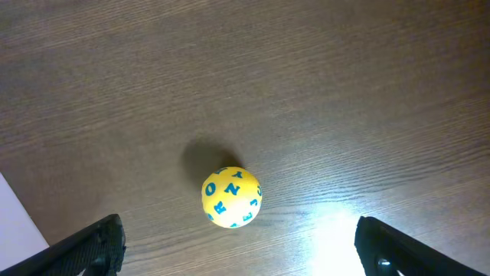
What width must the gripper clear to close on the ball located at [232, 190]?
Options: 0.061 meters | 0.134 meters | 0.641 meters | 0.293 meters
0.061 meters
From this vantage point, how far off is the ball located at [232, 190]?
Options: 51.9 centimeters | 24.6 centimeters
24.6 centimeters
